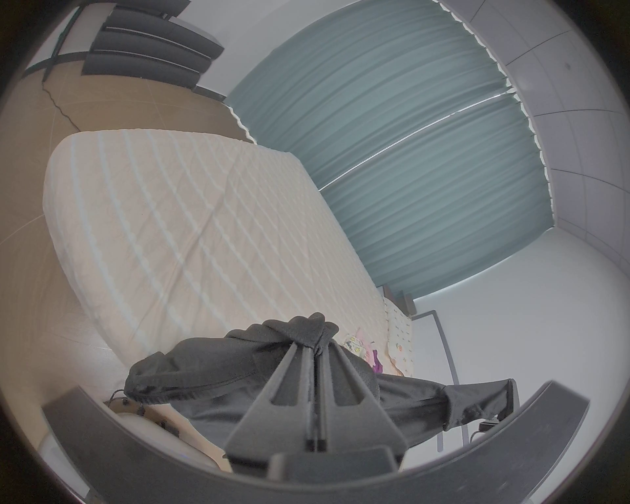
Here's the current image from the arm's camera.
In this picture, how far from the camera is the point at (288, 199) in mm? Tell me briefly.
It's roughly 855 mm from the lens.
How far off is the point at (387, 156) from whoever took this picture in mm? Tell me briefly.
That's 1392 mm.
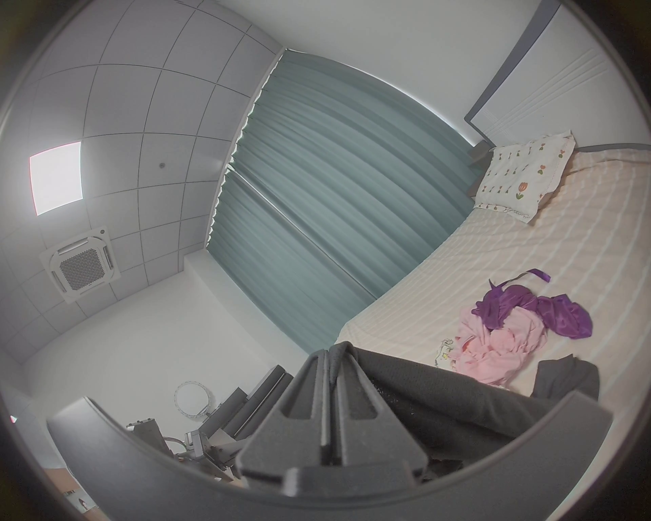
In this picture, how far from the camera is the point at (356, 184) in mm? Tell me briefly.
It's roughly 1559 mm from the lens.
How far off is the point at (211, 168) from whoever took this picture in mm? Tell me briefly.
That's 1913 mm.
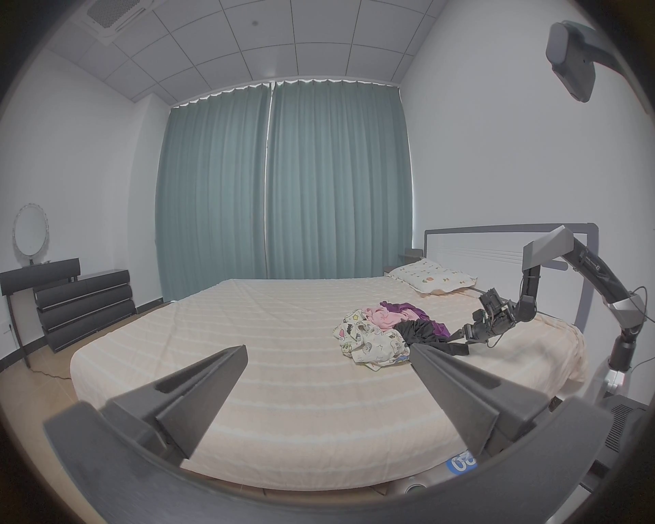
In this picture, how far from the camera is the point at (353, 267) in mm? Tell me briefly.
It's roughly 1996 mm from the lens.
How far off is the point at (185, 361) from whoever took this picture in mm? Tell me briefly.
That's 413 mm.
